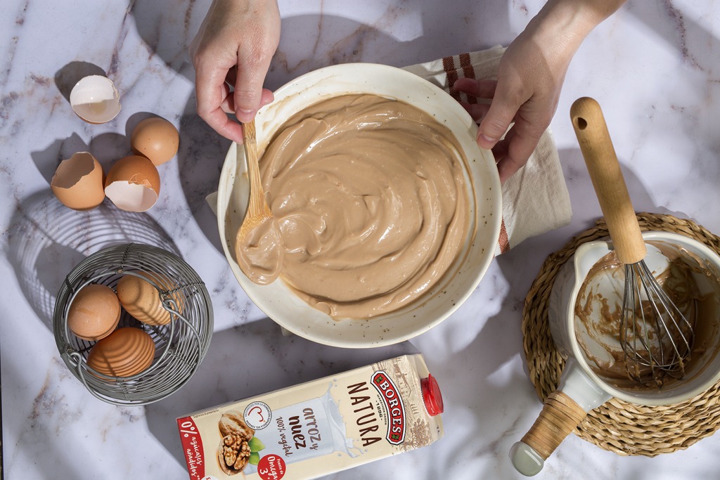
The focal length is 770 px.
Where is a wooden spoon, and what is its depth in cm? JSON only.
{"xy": [258, 223], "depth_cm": 64.8}
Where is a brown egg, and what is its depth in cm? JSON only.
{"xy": [122, 353], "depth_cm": 65.5}
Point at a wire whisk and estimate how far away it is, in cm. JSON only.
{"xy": [641, 294], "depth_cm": 68.3}
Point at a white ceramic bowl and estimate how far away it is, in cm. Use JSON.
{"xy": [474, 182], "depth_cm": 66.6}
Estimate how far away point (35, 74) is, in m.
0.729
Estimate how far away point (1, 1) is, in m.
0.729
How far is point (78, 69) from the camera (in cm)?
72.9
